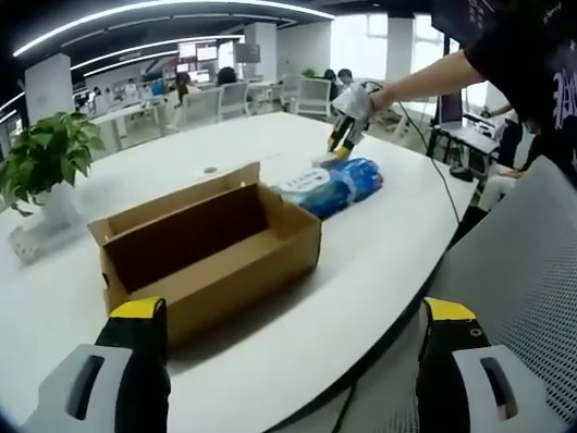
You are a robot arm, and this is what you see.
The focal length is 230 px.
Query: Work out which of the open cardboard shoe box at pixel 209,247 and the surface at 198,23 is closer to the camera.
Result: The open cardboard shoe box at pixel 209,247
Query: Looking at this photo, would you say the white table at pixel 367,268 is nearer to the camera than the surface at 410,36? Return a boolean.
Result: True
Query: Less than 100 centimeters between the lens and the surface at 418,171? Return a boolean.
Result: True
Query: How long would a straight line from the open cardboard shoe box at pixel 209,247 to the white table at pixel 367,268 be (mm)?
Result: 264 millimeters
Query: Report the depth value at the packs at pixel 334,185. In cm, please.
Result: 45.2 centimeters
